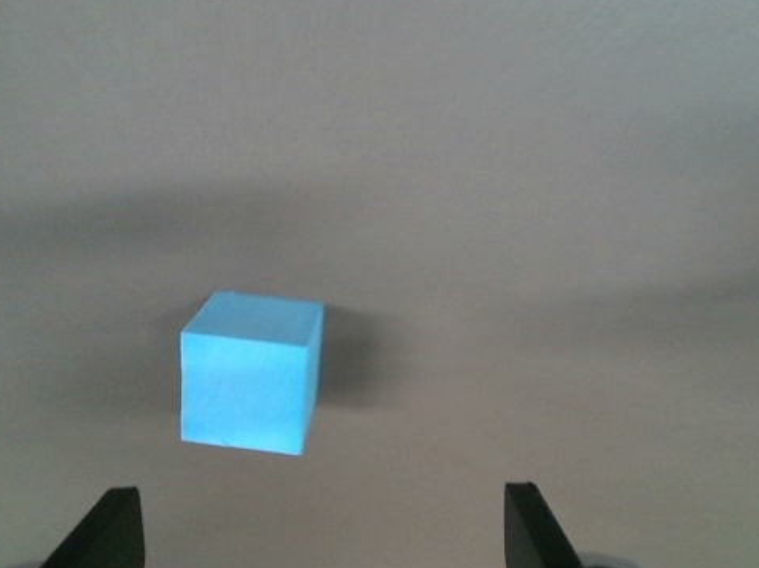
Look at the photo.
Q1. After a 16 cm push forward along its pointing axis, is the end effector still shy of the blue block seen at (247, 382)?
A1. Nope.

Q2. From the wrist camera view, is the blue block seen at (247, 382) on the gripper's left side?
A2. Yep.

